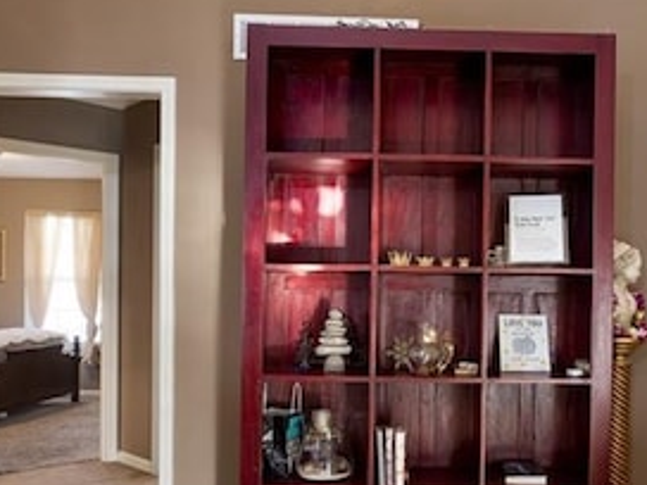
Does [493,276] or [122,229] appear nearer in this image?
[493,276]

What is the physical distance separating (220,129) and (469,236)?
126cm

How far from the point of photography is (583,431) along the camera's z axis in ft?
10.7

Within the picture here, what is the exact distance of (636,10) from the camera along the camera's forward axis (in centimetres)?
356

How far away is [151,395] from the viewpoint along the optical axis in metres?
5.64

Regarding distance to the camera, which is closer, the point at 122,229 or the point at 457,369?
the point at 457,369

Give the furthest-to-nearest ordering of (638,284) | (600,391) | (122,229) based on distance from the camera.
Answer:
(122,229)
(638,284)
(600,391)

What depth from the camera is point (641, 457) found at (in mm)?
3447

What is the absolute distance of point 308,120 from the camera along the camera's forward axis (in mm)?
3555

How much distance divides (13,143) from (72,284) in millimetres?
5803

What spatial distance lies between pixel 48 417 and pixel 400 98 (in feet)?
19.3

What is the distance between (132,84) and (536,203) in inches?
76.6

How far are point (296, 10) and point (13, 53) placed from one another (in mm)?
1315

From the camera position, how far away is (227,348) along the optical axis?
368cm

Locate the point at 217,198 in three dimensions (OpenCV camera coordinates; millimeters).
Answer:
(-470, -194, 3727)

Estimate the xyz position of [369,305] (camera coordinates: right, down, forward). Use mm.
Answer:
(210, 278, 3349)

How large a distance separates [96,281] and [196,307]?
7.53 meters

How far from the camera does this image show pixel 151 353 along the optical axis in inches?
224

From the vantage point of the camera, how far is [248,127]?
3.17 meters

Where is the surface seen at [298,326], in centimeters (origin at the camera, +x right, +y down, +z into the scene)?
(-10, 39, 351)

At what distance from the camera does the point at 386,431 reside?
3112 mm

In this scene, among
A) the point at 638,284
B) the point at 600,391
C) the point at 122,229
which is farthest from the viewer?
the point at 122,229

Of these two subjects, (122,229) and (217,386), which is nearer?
(217,386)
